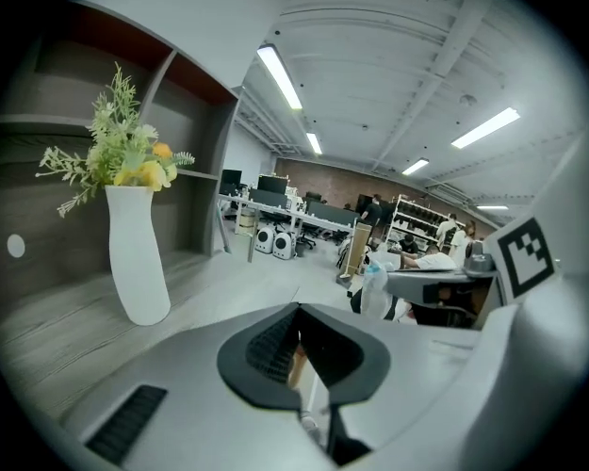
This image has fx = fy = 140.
What distance is the surface at (320,138) from the camera at, in meters? Tell me briefly.
The camera sees the surface at (320,138) at a depth of 3.62 m.
Distance of the surface at (413,293) from the lens, in meters? Tell me briefly.
From the lens, the surface at (413,293) is about 0.12 m away.
From this vantage point, how far off is the surface at (358,117), in meters? Tell me briefly.
The depth of the surface at (358,117) is 2.22 m.
